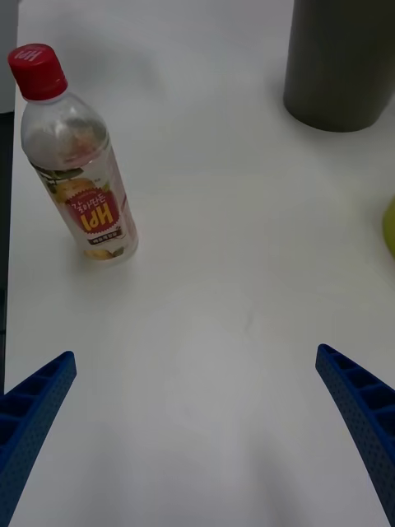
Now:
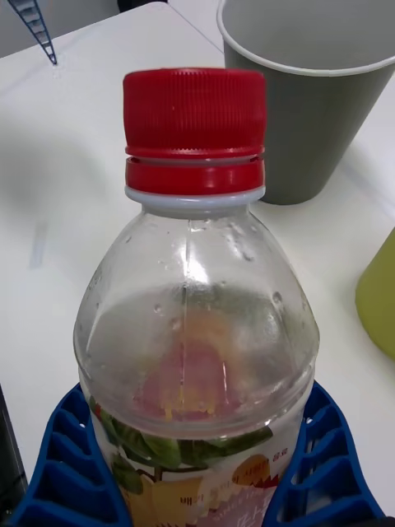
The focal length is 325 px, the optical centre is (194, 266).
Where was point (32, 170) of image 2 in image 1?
[96, 65]
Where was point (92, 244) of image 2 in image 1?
[132, 124]
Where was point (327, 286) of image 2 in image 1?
[356, 200]
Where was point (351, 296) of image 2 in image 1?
[380, 214]
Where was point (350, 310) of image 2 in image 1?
[375, 225]
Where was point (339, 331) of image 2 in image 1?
[359, 239]
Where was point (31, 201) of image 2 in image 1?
[88, 85]
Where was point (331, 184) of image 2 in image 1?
[381, 123]
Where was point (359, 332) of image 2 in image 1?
[381, 245]
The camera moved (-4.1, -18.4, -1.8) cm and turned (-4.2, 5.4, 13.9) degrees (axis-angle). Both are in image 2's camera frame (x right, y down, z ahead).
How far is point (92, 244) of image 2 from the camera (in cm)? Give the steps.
Match in image 1: (132, 124)
Lens distortion: small
Corrected for the turn = (132, 124) rotated by (4.2, -5.4, -13.9) degrees = (59, 115)
Parallax in y = 115 - 244 = -129 px
Pixels from centre = 115 - 266 = -151 px
Depth = (focal length * move down - pixels from centre * move ahead) / parallax = (325 * (-18.4) - (-151) * (-1.8)) / (-129) = (-5980 - 271.8) / (-129) = -6251.8 / (-129) = 48.5 cm
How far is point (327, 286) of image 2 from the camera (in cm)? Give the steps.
Match in image 1: (356, 200)
Lens distortion: small
Corrected for the turn = (356, 200) rotated by (4.2, -5.4, -13.9) degrees = (300, 145)
Parallax in y = 145 - 286 = -141 px
Pixels from centre = 145 - 266 = -121 px
Depth = (focal length * move down - pixels from centre * move ahead) / parallax = (325 * (-18.4) - (-121) * (-1.8)) / (-141) = (-5980 - 217.8) / (-141) = -6197.8 / (-141) = 44.0 cm
